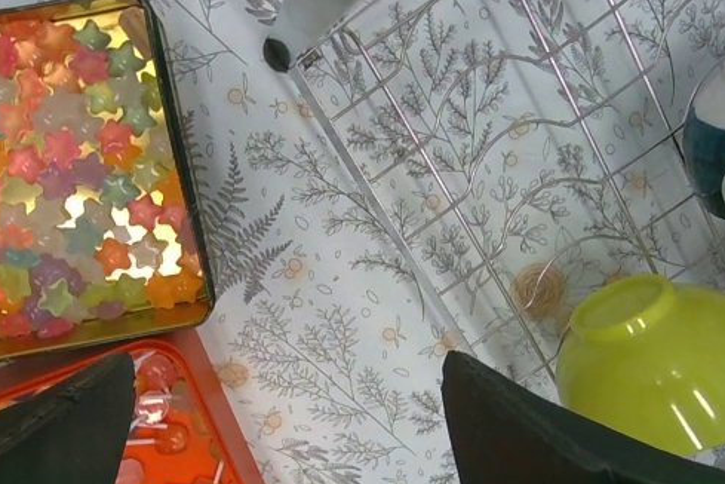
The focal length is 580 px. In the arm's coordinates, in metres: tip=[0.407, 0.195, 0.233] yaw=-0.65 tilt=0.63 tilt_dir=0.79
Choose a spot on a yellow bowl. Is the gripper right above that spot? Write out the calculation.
Yellow bowl: pixel (664, 358)
Where the gripper would land: (259, 234)
Offset right in the image ≈ 0.191 m
Offset up in the image ≈ -0.045 m
Image right, in the arm's axes = (cos(yaw), sin(yaw)) = (cos(-0.65), sin(-0.65)) = (0.796, -0.605)
Image up, in the arm's axes = (-sin(yaw), cos(yaw)) = (0.605, 0.796)
Move = offset right × image right + offset up × image up = 0.191 × (0.796, -0.605) + (-0.045) × (0.605, 0.796) = (0.125, -0.151) m
New position = tip + move = (0.407, 0.195) + (0.125, -0.151) = (0.532, 0.044) m
Length of the move = √(0.125² + (-0.151)²) = 0.196 m
Lined up (within 0.02 m)? 0.196 ≥ 0.02, so no
